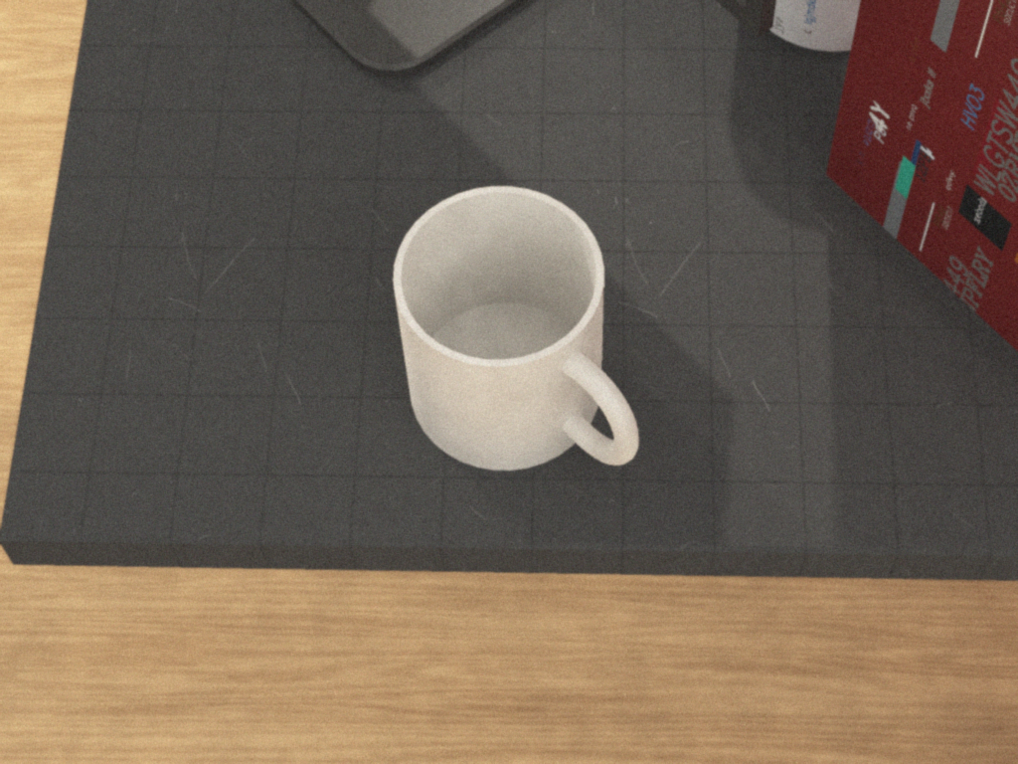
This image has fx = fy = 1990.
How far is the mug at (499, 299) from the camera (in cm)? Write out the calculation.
Real size: about 12.2 cm
Edge pixels: (477, 188), (534, 465)
Size in pixels = sqrt((534 - 477)^2 + (465 - 188)^2) = 283 px
Distance = focal length * real size / size in pixels = 1990 * 12.2 / 283 = 85.8 cm
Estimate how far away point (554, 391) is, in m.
0.802
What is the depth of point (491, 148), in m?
0.932
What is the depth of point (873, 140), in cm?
86.6
